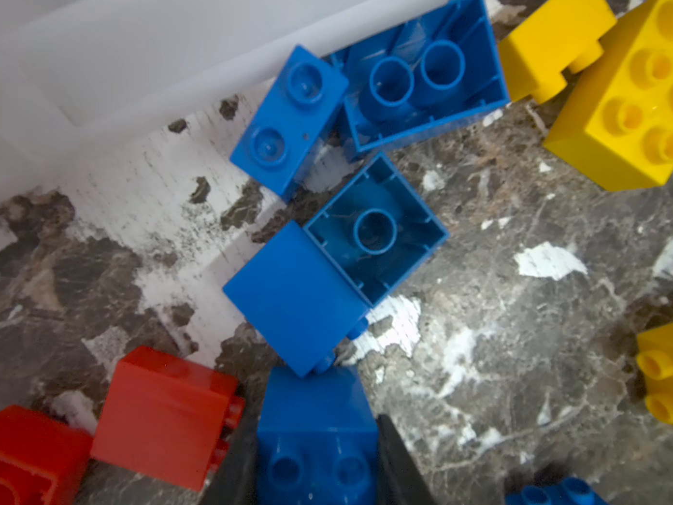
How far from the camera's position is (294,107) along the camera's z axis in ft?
0.26

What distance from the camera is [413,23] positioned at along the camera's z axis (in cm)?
9.7

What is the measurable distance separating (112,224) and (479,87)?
0.13 m

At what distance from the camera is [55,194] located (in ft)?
0.35

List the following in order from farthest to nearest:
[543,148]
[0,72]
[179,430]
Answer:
[543,148], [179,430], [0,72]

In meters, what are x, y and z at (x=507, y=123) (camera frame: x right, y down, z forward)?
(0.062, -0.044, 0.124)

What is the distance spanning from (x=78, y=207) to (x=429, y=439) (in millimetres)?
153

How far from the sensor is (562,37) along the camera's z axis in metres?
0.11

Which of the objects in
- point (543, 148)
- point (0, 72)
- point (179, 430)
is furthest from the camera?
point (543, 148)

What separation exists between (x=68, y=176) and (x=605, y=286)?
202mm

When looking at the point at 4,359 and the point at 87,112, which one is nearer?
the point at 87,112

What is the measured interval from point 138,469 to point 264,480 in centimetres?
5.3

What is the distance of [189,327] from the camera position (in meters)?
0.12

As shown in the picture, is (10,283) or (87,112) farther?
(10,283)

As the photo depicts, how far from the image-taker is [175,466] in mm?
105

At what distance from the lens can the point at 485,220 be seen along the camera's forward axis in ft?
0.41

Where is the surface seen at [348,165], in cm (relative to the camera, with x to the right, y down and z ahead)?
(0.4, -2.9, 11.8)

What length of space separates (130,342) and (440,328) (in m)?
0.12

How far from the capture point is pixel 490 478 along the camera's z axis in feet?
0.44

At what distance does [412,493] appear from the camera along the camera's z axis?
0.220 feet

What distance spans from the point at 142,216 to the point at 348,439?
0.314ft

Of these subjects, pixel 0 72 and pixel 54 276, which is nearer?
pixel 0 72

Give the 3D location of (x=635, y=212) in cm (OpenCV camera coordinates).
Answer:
(11.3, -1.4, 13.2)
